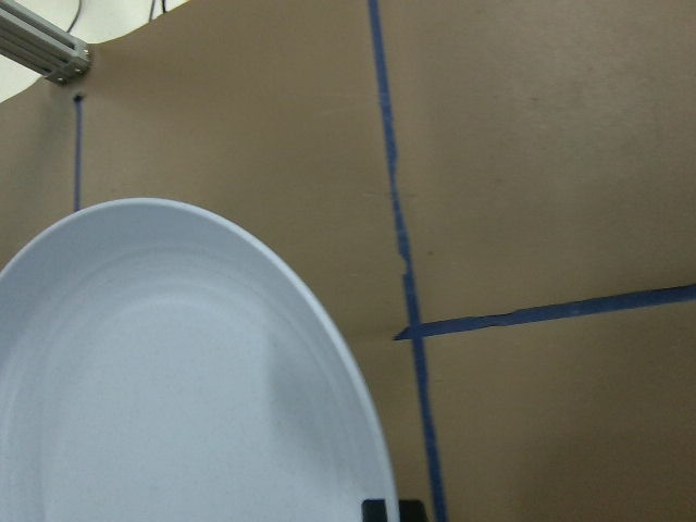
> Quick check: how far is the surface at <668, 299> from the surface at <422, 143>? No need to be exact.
around 8 inches
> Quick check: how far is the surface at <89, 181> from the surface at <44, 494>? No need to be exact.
around 18 inches
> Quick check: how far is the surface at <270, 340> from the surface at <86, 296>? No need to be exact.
around 3 inches
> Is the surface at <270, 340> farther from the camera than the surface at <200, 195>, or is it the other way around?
the surface at <200, 195>
